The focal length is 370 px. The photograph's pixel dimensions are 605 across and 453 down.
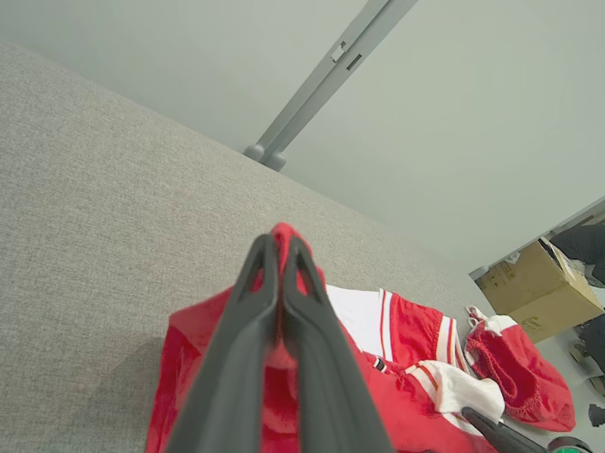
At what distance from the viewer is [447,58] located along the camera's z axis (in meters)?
0.70

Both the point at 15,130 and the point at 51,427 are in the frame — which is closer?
the point at 51,427

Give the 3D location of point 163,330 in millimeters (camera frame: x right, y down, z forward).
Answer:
(-88, 65, 224)

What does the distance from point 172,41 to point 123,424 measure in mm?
560

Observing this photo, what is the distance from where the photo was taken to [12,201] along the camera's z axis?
0.677 ft

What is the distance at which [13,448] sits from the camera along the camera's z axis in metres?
0.14

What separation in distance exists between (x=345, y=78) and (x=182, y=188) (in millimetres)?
480

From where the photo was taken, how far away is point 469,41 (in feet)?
2.22

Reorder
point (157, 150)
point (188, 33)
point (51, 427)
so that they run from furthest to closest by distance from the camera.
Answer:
point (188, 33) > point (157, 150) > point (51, 427)

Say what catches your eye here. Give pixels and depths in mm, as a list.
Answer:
- cardboard box (541, 290): 1154 mm

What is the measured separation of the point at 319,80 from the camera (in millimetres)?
673

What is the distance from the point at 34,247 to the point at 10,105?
130 mm

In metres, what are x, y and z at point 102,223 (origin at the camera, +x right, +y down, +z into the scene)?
(-0.137, -0.002, 0.240)

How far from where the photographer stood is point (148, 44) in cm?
55.4

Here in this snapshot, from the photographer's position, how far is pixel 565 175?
0.98 m

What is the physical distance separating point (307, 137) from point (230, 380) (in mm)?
746

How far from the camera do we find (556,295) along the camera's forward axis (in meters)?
1.14

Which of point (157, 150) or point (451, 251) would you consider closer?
point (157, 150)
